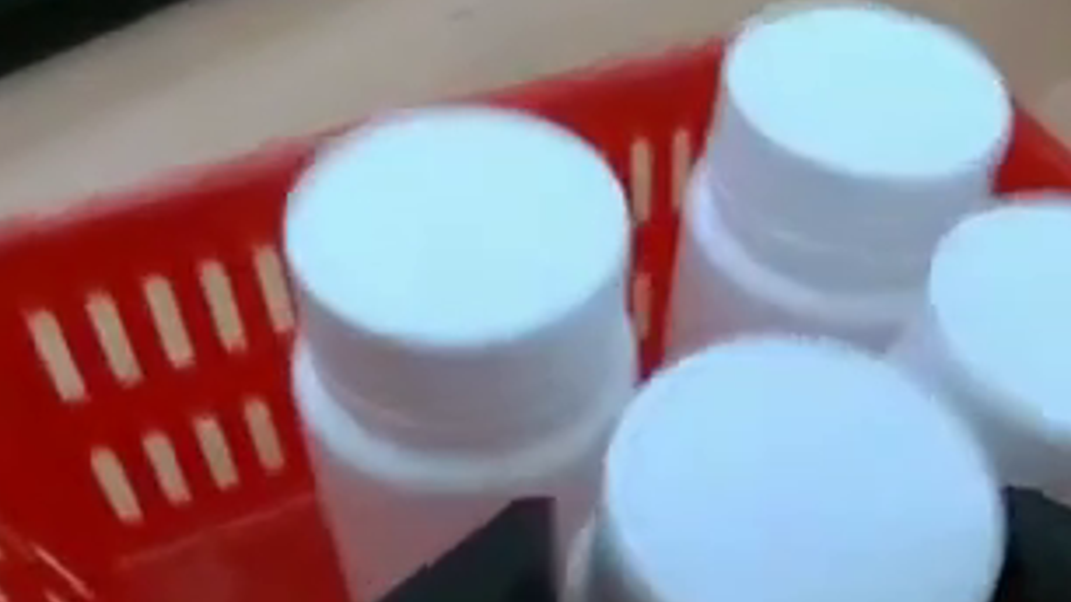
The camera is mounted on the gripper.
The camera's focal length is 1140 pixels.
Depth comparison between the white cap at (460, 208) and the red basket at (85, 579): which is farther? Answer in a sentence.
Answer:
For the white cap at (460, 208) versus the red basket at (85, 579), the deeper object is the red basket.
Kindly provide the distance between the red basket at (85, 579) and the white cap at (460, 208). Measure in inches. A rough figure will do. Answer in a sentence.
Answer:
The actual distance between the red basket at (85, 579) and the white cap at (460, 208) is close to 3 in.
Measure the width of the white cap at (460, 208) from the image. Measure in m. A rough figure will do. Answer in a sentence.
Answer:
The width of the white cap at (460, 208) is 0.03 m.
